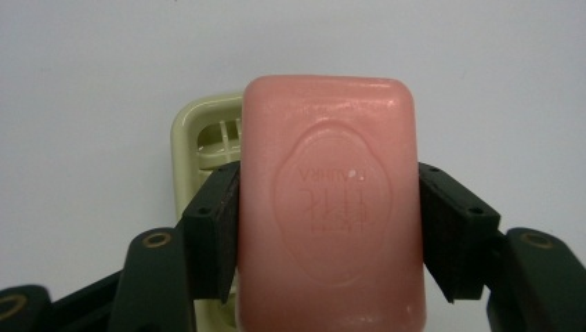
Q: Find a cream soap dish and give the pixel.
A: column 201, row 132
Q: What's the range from the camera to the spot at pixel column 546, row 202 in centimeters? Round it.
A: 18 centimetres.
